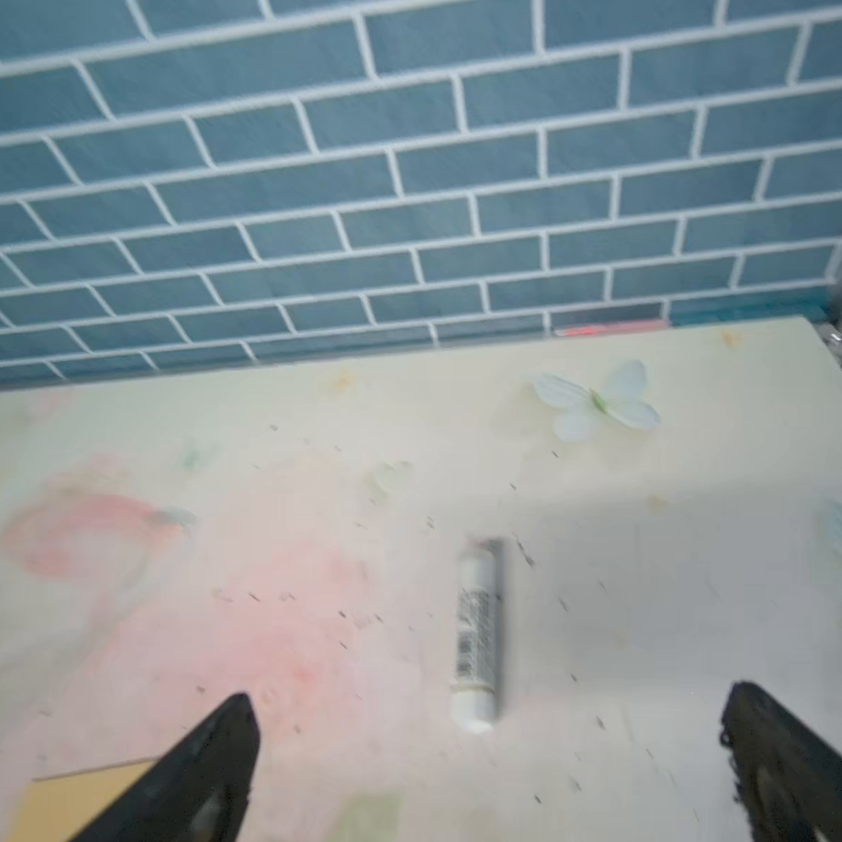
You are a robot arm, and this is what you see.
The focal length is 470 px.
Input: How far in front of the end effector tip, along its axis, is the white tube @ [478, 633]?
Output: 14.2cm
